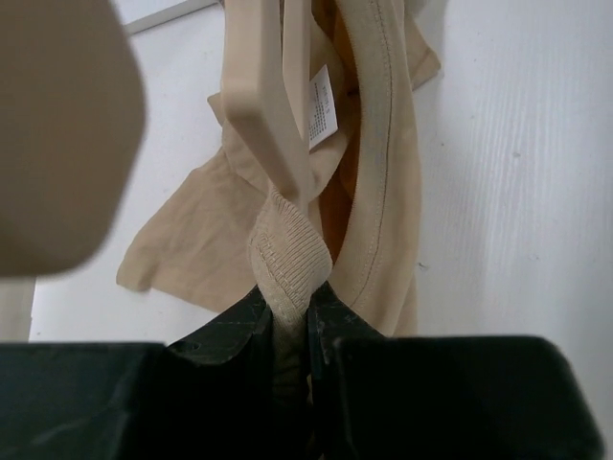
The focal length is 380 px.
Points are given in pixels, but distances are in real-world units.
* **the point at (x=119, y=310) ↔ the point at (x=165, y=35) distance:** 35 centimetres
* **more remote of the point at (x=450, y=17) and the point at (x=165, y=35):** The point at (x=165, y=35)
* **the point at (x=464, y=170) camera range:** 32 centimetres
